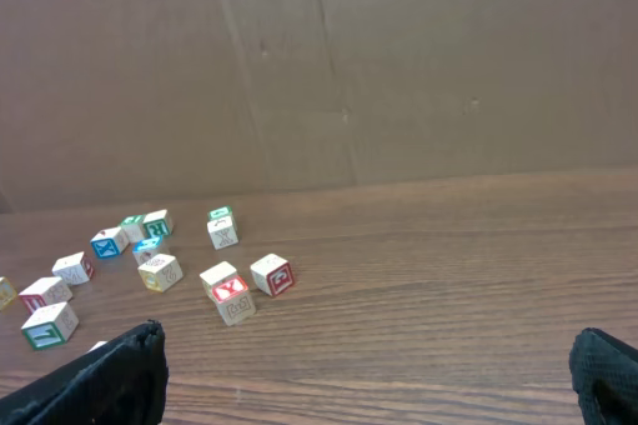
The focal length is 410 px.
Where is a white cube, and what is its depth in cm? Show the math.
Position in the image: (161, 273)
Edges: (144, 283), (177, 262)
Apparent size = √((177 − 144)² + (283 − 262)²) = 39 px
True size ≈ 4.3 cm
Depth = focal length × true size / apparent size = 410 × 4.3 / 39 = 45.2 cm
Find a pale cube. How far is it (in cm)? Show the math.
Position in the image: (50, 325)
Edges: (44, 306), (56, 344)
Apparent size = √((56 − 44)² + (344 − 306)²) = 40 px
True size ≈ 4.1 cm
Depth = focal length × true size / apparent size = 410 × 4.1 / 40 = 42.0 cm
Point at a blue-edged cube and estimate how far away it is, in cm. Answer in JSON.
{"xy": [109, 243], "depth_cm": 55.2}
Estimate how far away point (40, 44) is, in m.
0.663
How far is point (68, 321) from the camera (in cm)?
41.4
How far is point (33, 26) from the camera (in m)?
0.651
